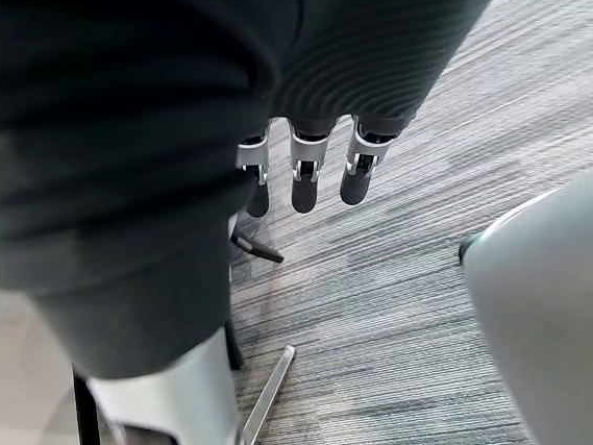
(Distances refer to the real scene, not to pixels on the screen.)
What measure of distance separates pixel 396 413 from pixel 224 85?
638 mm

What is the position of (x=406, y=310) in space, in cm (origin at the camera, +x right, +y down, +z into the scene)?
(19.5, 15.5, 56.3)

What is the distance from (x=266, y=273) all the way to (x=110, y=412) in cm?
64.3

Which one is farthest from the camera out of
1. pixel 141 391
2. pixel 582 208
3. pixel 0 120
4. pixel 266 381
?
pixel 266 381

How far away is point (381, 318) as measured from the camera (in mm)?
579

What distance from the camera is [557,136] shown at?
504 mm

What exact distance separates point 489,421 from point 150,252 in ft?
2.052

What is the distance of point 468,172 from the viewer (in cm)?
55.1

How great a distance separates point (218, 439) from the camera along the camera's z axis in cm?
7.4

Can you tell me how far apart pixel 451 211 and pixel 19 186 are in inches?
23.49

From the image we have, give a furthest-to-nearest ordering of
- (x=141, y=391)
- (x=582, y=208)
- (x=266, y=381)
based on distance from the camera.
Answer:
(x=266, y=381) → (x=582, y=208) → (x=141, y=391)

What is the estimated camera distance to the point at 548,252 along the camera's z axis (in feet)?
0.438

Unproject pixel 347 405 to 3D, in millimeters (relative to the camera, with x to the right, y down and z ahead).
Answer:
(94, 340, 584)

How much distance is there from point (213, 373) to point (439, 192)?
574 millimetres

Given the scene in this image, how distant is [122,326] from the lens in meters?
0.053

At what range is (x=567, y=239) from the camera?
5.06 inches

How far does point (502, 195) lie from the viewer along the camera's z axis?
52.5 centimetres

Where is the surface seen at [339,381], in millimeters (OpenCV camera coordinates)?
(80, 302, 597)

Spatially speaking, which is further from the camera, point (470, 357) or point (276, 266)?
point (276, 266)

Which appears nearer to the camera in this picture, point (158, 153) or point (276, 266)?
point (158, 153)

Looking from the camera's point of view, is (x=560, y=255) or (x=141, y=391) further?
(x=560, y=255)

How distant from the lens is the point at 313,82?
0.070 m

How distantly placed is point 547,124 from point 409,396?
1.635 feet
